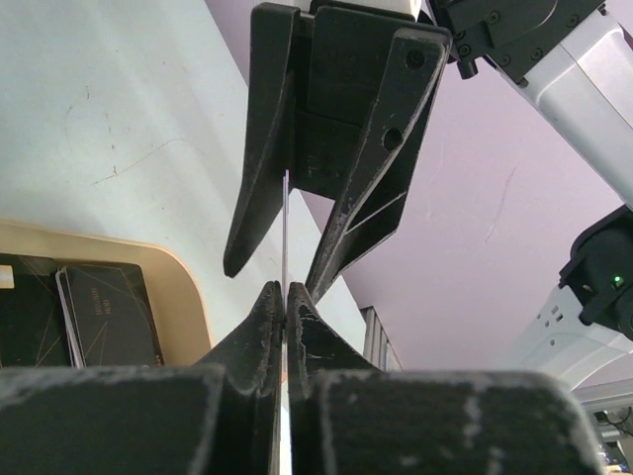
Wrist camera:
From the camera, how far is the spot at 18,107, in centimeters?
23.8 centimeters.

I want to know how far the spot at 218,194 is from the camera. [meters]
0.422 meters.

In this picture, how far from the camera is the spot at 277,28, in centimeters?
17.9 centimeters.

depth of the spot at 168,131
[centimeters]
37.9 centimeters.

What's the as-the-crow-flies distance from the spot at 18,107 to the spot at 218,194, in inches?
7.9 inches.

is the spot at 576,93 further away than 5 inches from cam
Yes.

